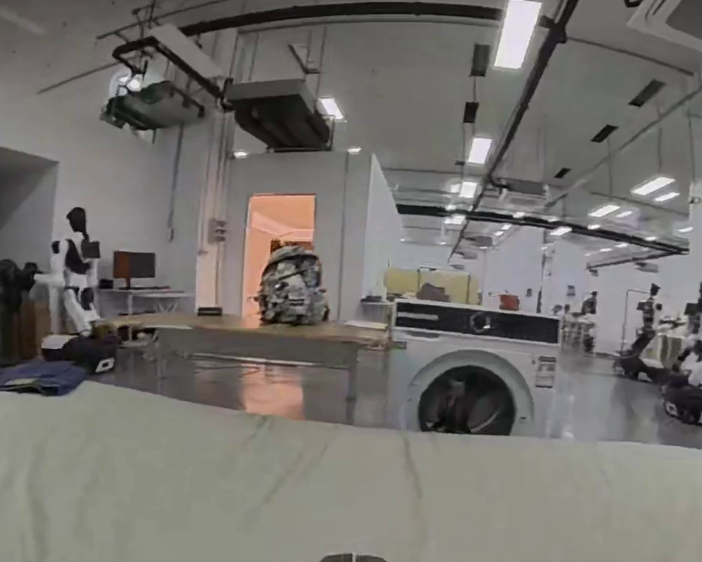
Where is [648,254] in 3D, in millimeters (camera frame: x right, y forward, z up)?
(5484, 6612, 786)

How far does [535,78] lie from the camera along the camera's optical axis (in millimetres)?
4463

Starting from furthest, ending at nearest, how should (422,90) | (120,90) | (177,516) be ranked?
(422,90), (120,90), (177,516)

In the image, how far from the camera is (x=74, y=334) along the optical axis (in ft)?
11.16

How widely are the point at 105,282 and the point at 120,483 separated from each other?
17.892 feet

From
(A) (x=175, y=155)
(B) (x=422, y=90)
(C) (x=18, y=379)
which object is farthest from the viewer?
(B) (x=422, y=90)

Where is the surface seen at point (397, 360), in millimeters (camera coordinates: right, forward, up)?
(159, 1392, -265)

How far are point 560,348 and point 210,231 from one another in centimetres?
592.5

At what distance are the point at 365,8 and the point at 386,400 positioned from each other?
3.93 meters

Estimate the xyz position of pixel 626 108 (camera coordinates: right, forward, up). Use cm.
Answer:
(542.8, 701.6, 379.6)

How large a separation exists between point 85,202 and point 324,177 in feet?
11.62

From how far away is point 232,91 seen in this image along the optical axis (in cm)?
529.8

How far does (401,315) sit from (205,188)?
560.1cm

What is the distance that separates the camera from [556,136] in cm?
794.9

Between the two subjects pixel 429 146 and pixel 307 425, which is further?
pixel 429 146

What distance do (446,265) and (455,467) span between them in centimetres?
741.1

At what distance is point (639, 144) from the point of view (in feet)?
22.06

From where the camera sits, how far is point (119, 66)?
17.424ft

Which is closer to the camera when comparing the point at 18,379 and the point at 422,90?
the point at 18,379

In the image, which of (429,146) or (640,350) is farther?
(429,146)

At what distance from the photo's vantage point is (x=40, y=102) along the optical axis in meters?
3.94

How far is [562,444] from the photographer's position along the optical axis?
77.5cm

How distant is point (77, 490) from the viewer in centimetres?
44.6
